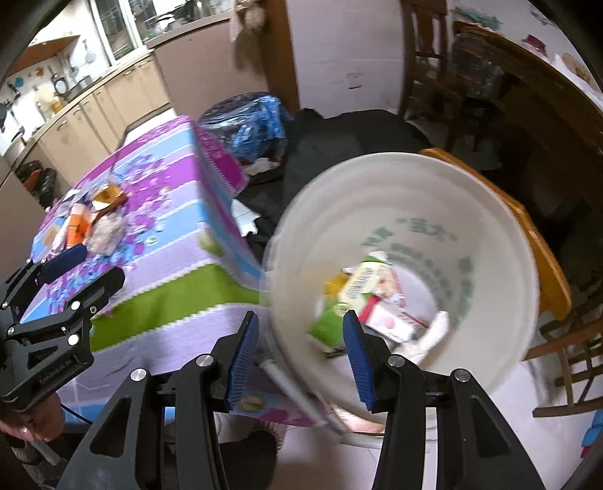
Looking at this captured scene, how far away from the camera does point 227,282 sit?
0.212m

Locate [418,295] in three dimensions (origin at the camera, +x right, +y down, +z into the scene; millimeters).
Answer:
(203, 65, 360)

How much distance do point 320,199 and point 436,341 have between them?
244 mm

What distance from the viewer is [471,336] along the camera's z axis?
21.7 centimetres

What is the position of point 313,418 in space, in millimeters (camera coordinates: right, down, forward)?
(10, 126, 151)

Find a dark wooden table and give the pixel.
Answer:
(546, 94)

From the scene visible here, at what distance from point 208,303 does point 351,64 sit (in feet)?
3.984

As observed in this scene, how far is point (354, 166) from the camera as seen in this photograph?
0.702ft

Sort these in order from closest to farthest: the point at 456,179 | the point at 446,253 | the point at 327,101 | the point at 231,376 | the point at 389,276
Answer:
the point at 231,376 < the point at 456,179 < the point at 446,253 < the point at 389,276 < the point at 327,101

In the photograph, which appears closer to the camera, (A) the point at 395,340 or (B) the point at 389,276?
(A) the point at 395,340

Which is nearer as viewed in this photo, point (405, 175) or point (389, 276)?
point (405, 175)

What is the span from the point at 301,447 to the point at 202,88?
1570 mm

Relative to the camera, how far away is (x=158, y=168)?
1.018 ft

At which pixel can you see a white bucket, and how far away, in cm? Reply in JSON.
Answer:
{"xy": [414, 196], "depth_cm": 25.6}

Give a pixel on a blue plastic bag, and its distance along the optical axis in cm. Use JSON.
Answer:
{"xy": [260, 121], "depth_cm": 78.4}

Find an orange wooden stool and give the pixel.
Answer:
(542, 249)

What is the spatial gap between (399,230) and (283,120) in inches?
29.32

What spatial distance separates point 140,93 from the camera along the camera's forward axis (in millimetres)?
1576

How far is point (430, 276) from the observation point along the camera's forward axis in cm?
34.3

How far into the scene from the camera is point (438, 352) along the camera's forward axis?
0.897ft

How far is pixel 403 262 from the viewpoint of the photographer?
14.58 inches
